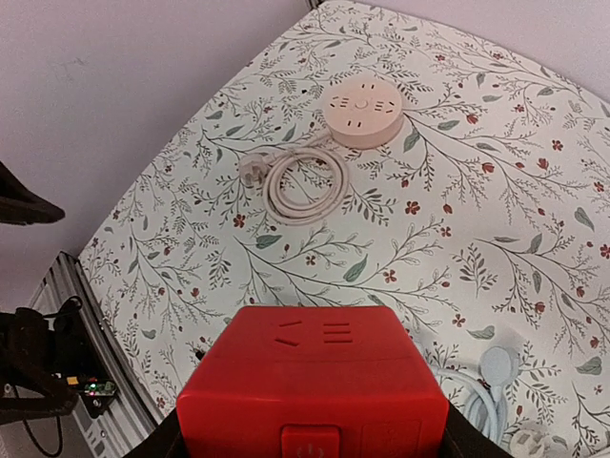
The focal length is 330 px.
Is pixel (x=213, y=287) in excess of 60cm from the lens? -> No
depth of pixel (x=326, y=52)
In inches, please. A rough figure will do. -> 19
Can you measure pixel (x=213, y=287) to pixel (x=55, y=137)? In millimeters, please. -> 361
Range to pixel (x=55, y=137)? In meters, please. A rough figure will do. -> 0.40
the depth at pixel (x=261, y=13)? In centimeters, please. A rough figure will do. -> 54
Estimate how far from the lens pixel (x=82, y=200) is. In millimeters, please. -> 493
